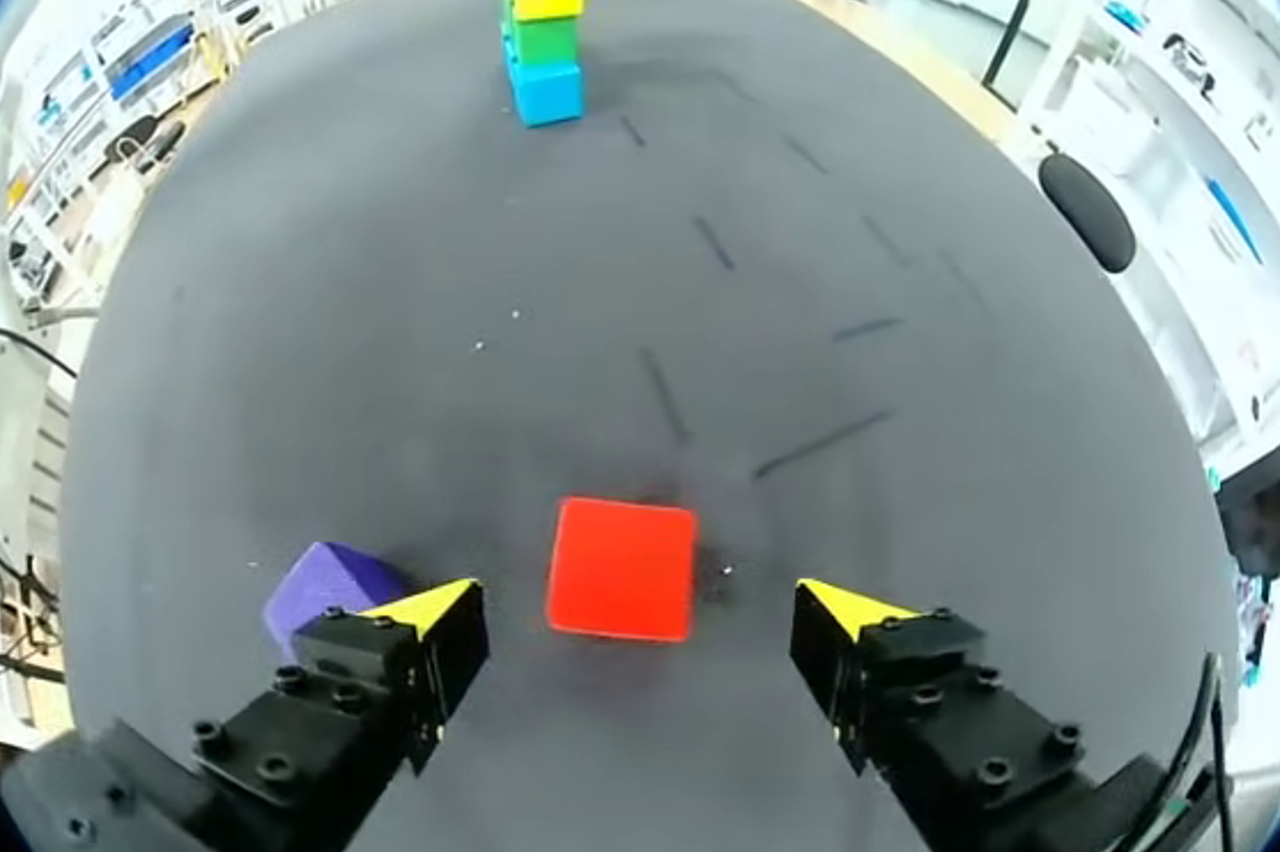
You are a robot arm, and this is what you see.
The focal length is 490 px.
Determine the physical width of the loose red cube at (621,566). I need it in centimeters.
Approximately 3 centimetres.

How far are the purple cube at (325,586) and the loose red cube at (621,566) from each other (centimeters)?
Approximately 7 centimetres.

